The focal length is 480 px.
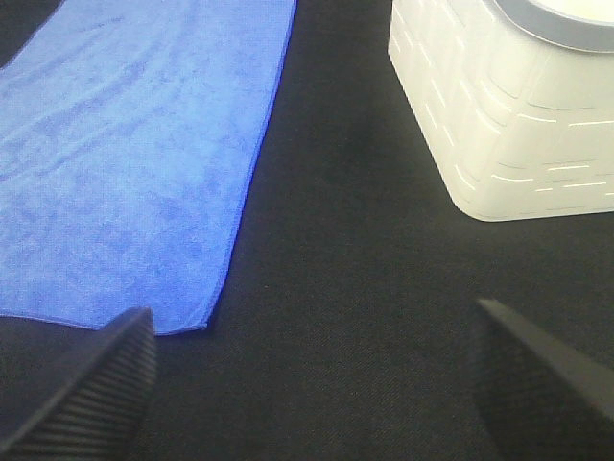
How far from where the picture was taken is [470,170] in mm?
418

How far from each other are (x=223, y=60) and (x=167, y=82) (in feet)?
0.253

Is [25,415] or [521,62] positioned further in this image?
[521,62]

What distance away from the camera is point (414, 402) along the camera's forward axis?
1.162 ft

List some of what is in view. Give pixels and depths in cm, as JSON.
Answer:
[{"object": "white bin", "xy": [508, 115], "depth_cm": 34.6}]

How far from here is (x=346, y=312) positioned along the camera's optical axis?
399 millimetres

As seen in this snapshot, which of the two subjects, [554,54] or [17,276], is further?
[17,276]

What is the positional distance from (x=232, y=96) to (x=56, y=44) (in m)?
0.249

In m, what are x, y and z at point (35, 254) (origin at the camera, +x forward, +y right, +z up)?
(0.426, -0.239, -0.036)

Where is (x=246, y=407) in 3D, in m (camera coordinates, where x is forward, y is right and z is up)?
(0.350, -0.044, -0.140)

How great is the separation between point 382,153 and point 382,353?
0.225 metres

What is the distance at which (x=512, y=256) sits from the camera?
1.427 ft

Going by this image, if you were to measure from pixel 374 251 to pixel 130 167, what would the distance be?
0.851 feet

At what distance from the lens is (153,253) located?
42.9cm

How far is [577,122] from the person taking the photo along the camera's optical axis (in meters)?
0.341

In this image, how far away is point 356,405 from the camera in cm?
35.2

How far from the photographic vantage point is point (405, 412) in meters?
0.350
